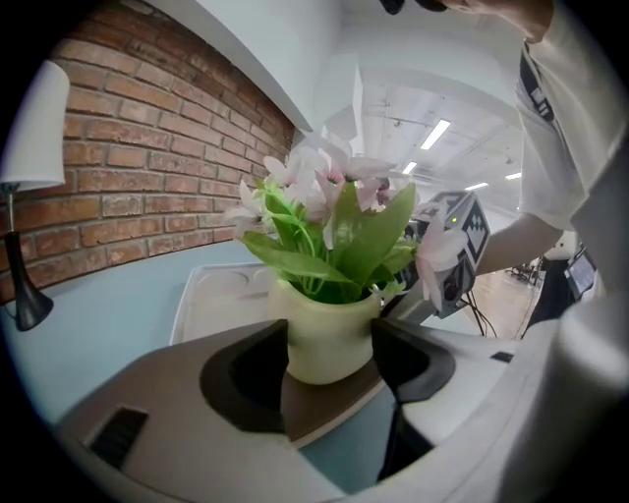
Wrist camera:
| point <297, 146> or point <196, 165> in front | point <196, 165> |
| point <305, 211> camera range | 3.6 in |
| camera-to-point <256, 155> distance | 22.0 in |
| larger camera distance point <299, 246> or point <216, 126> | point <216, 126> |
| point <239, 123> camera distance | 16.5 in |
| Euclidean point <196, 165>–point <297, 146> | 23.5 in |
